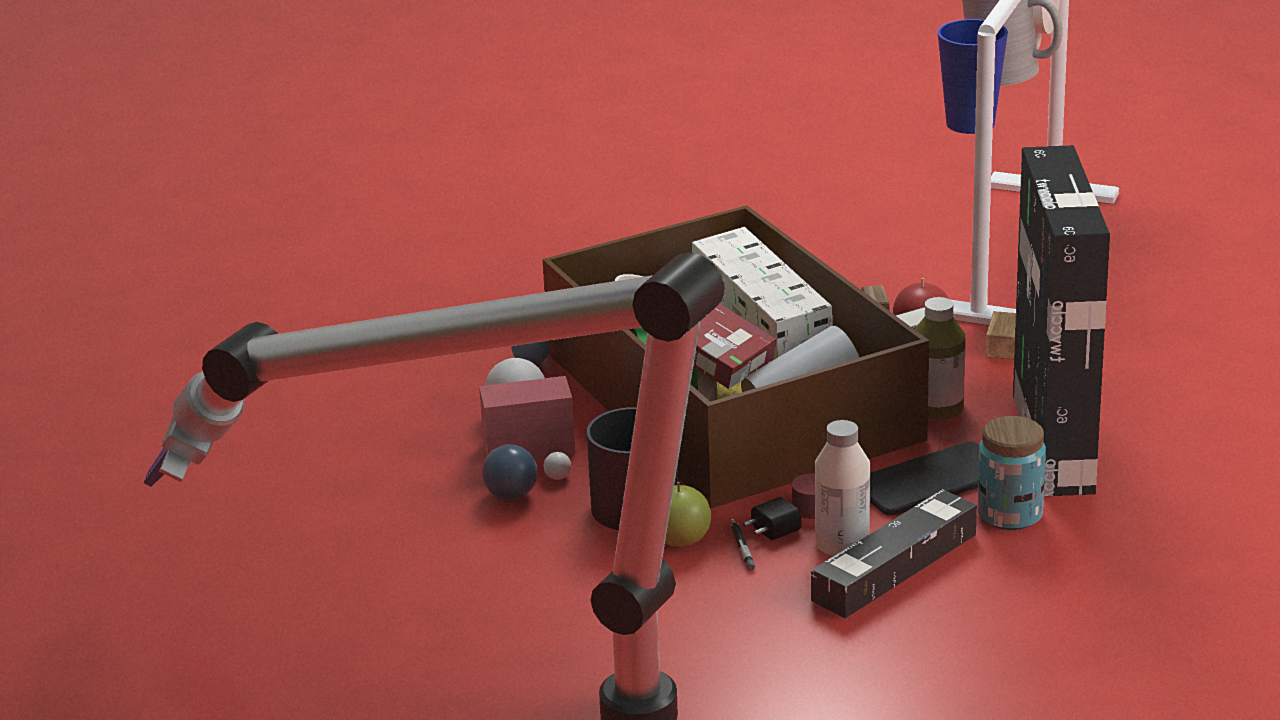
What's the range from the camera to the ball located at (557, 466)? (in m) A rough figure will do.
2.7 metres
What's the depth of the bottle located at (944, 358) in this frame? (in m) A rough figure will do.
2.7 metres
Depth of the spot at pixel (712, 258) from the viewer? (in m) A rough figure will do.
2.8 metres
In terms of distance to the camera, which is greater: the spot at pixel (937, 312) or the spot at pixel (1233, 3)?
The spot at pixel (1233, 3)
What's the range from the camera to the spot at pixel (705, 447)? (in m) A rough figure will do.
2.6 metres
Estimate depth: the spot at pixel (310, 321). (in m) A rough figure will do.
3.0 metres
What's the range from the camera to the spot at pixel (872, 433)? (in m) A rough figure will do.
2.7 metres
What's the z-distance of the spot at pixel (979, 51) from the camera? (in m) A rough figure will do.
2.8 metres
